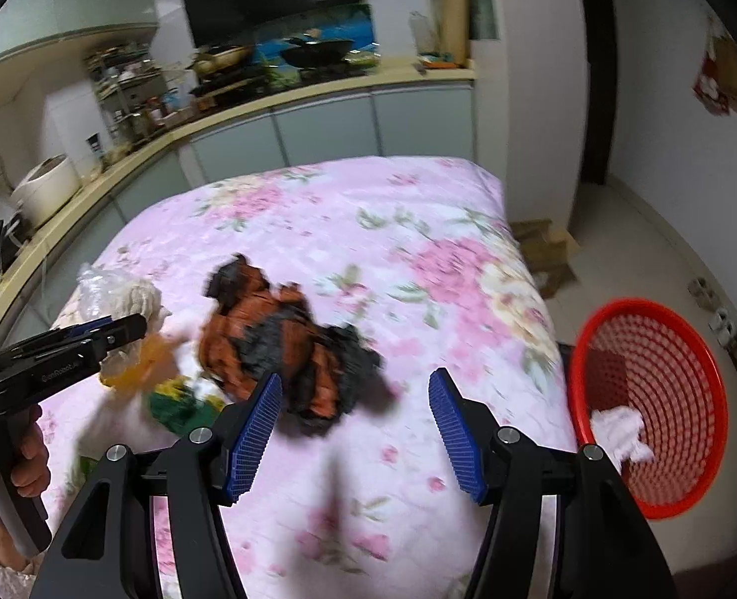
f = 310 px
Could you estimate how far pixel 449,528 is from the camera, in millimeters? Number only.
120

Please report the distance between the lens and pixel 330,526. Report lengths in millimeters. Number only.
130

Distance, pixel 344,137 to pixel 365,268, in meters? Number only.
0.948

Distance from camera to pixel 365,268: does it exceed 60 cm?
Nope.

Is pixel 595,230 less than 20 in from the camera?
Nope.

